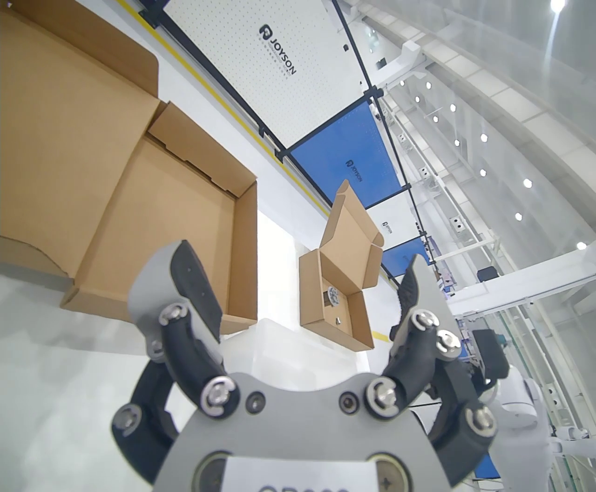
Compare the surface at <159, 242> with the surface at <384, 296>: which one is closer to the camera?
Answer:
surface at <159, 242>
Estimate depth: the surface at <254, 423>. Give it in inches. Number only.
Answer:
2.2
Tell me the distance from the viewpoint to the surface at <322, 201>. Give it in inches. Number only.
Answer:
121.2
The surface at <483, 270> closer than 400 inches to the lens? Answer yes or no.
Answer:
yes
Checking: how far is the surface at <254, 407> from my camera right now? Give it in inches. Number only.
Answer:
2.3
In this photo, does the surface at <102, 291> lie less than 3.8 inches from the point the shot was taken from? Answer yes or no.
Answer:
no
